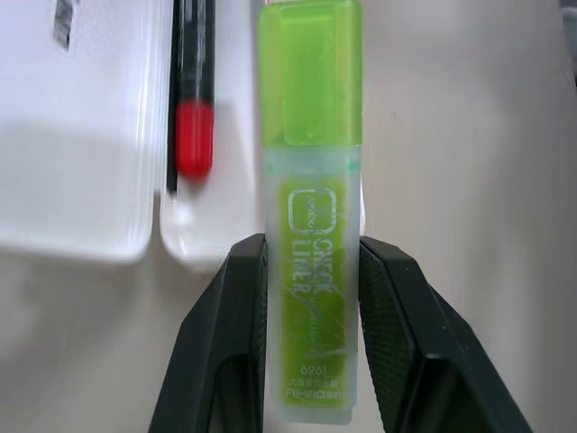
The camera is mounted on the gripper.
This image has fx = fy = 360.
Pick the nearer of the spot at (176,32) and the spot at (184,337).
The spot at (184,337)
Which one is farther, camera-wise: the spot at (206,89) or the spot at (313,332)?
The spot at (206,89)
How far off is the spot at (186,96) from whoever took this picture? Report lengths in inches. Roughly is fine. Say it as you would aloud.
Six inches
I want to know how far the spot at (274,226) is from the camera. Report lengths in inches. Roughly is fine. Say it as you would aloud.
Four inches
